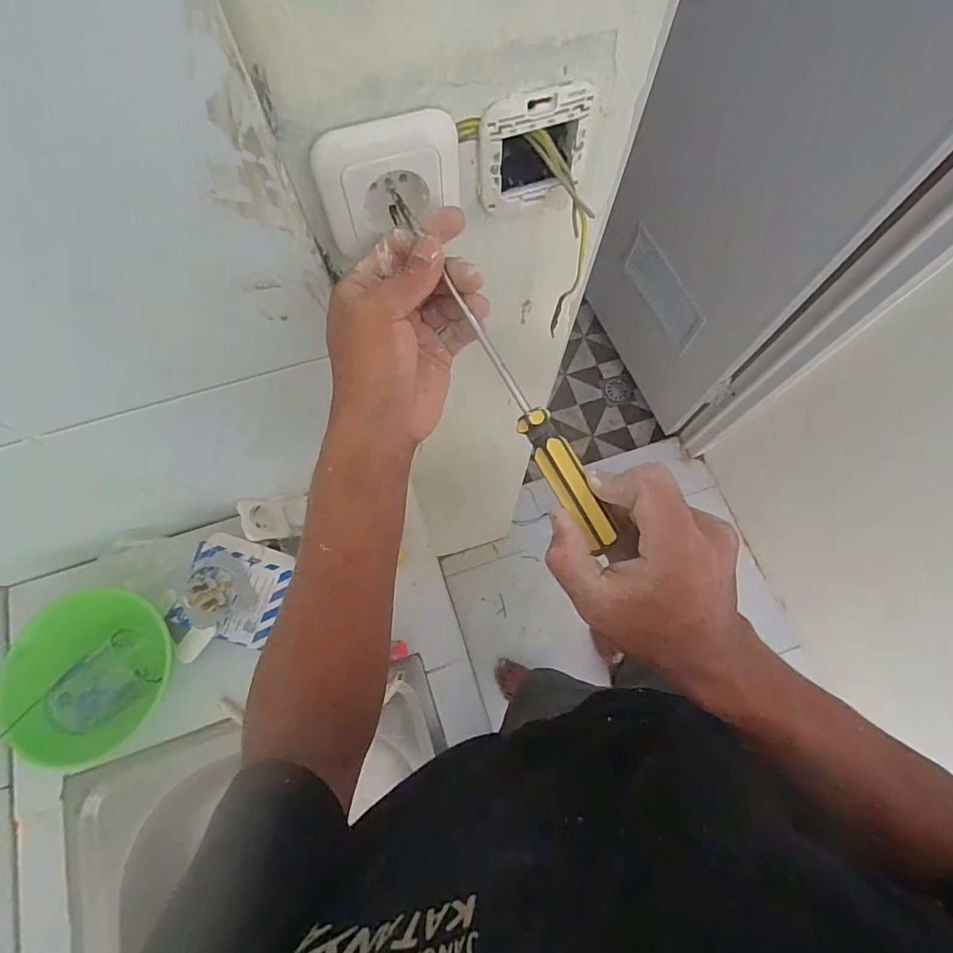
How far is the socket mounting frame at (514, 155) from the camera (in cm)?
28.7
